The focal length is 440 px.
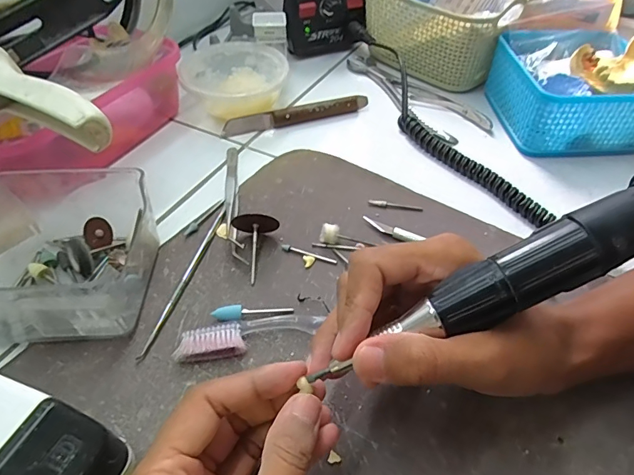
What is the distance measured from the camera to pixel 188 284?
0.987 ft

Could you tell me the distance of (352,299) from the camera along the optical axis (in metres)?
0.19

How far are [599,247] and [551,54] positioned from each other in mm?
349

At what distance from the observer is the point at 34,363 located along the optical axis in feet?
0.87

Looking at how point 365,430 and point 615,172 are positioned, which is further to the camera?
point 615,172

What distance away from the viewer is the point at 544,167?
391 mm

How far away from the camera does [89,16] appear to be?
359 mm

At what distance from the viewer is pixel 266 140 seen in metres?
0.42

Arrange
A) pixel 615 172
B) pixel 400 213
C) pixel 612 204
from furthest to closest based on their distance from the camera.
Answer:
1. pixel 615 172
2. pixel 400 213
3. pixel 612 204

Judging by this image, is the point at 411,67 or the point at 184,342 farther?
the point at 411,67

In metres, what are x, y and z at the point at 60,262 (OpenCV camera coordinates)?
(-0.173, 0.017, 0.308)

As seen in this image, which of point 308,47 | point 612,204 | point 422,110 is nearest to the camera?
point 612,204

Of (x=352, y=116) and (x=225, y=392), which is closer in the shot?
(x=225, y=392)

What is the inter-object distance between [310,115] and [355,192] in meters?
0.12

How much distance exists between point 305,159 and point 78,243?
191 millimetres

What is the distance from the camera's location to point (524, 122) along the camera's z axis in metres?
0.39

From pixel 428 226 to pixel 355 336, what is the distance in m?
0.17

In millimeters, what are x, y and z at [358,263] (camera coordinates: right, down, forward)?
(19, 12, 196)

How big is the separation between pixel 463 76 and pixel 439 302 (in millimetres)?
350

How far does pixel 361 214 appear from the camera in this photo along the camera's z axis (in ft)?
1.14

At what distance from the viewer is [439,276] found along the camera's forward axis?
0.642 feet

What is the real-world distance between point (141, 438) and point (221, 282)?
0.10m

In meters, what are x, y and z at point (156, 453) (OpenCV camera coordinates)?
(-0.061, 0.083, 0.173)
